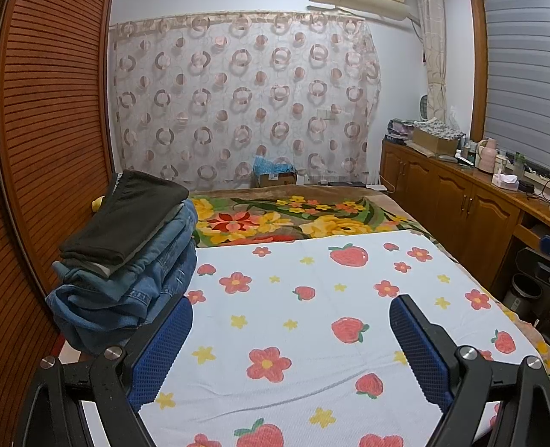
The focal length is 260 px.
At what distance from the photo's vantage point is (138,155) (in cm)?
188.4

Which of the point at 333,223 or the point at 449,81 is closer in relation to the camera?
the point at 333,223

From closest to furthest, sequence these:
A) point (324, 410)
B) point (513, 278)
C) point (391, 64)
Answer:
1. point (324, 410)
2. point (513, 278)
3. point (391, 64)

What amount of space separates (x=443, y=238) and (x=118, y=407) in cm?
184.4

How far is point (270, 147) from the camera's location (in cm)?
203.6

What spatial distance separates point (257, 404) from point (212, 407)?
0.05 m

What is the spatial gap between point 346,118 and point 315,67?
48.6 cm

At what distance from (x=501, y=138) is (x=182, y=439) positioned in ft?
7.15

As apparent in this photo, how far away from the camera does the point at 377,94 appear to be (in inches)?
76.03

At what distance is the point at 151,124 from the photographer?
180.3 centimetres

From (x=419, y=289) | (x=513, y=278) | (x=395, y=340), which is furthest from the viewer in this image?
(x=513, y=278)

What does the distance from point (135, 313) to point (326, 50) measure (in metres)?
2.16

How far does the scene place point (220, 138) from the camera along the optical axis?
1.95 m

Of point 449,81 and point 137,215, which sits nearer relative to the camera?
point 137,215

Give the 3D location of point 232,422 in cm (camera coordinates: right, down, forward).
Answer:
(-4.6, 20.0, 21.0)

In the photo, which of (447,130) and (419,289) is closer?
(419,289)

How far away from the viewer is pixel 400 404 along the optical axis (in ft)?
0.71

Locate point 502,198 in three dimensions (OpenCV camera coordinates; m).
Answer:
(1.193, -0.141, 1.010)

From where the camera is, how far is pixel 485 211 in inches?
44.54

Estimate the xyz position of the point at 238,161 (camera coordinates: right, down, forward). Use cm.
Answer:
(-29.3, -48.7, 203.7)

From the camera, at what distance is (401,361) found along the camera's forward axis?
0.27m

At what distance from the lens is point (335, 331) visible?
323mm

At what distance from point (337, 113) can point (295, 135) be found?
1.273 ft
